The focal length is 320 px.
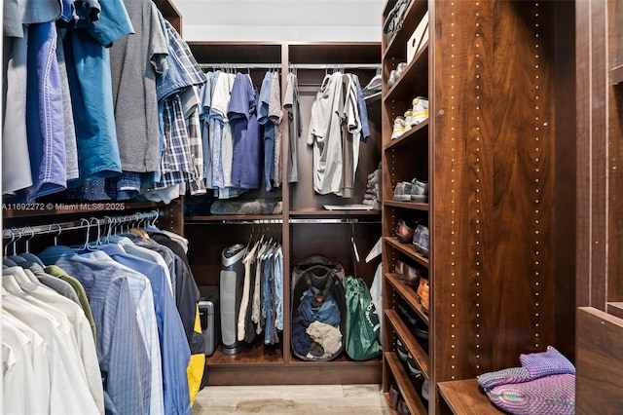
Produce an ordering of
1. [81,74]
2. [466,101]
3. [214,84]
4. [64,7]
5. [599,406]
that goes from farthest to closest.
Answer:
1. [214,84]
2. [466,101]
3. [81,74]
4. [64,7]
5. [599,406]

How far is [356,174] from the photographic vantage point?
7.80 feet

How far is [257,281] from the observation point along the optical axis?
1.92 m

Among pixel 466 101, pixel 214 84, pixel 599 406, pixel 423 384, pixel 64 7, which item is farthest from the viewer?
pixel 214 84

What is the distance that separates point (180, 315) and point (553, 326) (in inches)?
54.8

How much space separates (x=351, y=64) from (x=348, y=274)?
1524 mm

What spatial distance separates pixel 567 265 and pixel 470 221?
0.35m

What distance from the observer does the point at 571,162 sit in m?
1.01

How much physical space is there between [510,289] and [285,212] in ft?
4.14

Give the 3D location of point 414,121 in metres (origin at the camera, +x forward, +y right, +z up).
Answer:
(1.34, 0.44, 0.37)

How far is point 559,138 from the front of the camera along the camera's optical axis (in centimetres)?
103

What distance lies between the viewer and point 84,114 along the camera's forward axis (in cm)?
85

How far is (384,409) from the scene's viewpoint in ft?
5.76

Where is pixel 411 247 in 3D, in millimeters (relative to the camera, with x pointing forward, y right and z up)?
(1445, 458, -185)

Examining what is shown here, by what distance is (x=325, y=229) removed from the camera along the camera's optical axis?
7.78ft

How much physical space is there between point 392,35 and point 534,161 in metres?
1.03

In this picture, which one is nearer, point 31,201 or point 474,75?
point 31,201

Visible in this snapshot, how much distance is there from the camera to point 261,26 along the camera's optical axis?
240cm

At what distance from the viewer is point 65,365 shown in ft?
2.39

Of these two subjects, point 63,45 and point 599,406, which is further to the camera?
point 63,45

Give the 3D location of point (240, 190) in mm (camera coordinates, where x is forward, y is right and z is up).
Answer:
(2096, -469, 113)

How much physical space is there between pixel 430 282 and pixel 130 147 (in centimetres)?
109

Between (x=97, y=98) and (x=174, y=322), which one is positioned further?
(x=174, y=322)
